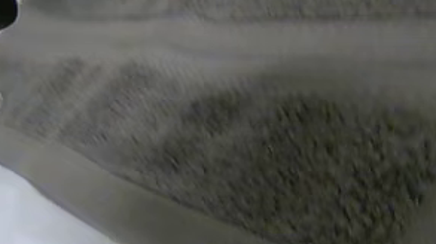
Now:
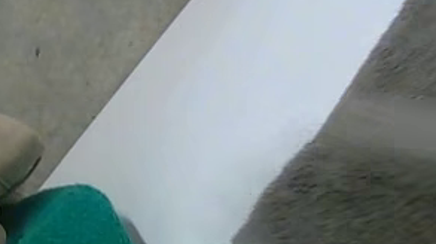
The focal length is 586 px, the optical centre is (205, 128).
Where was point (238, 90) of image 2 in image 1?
out of view
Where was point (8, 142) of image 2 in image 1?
out of view
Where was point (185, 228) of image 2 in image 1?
out of view
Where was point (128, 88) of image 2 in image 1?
out of view
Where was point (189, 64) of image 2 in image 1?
out of view
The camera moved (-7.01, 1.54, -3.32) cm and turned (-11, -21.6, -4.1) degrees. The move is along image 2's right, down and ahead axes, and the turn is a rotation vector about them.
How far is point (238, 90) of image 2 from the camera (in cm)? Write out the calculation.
In image 1: out of view, so can't triangulate
Depth ≈ 43.1 cm
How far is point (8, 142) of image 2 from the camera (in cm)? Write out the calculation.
In image 1: out of view, so can't triangulate
Depth ≈ 37.5 cm
